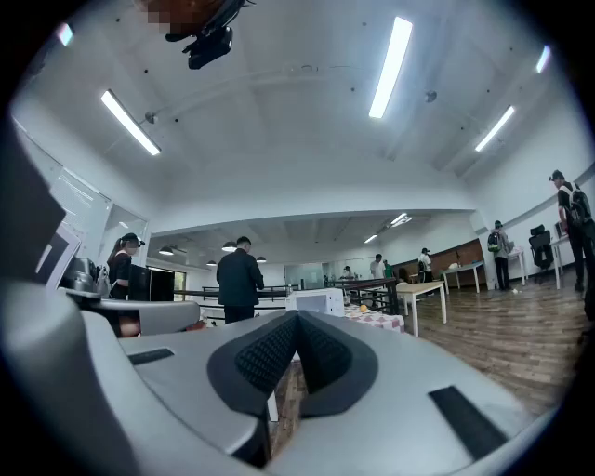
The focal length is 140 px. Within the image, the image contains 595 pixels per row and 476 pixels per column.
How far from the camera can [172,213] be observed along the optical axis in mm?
2126

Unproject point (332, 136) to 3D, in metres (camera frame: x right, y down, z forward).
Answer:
(0.611, -1.758, 2.083)

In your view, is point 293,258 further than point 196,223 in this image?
Yes

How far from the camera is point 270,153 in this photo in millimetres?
2370

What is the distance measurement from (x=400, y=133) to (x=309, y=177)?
1.749 meters

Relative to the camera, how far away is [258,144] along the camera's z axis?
7.143 feet

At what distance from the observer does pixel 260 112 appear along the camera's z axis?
1.617 m

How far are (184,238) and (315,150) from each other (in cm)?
537.2

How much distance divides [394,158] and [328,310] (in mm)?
2940

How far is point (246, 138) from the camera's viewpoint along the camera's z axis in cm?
201.4

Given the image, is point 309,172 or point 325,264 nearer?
point 309,172

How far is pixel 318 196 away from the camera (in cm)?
211.9

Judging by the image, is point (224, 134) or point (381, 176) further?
point (381, 176)

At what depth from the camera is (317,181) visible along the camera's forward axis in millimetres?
2208

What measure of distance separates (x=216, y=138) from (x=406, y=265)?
6.594m

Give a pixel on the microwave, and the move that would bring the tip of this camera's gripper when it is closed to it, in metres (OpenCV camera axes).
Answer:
(316, 302), offset (0.173, 0.505, 1.021)

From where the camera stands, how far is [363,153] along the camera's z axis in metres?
2.367

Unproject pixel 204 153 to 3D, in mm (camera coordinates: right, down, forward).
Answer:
(-1753, -1577, 2123)
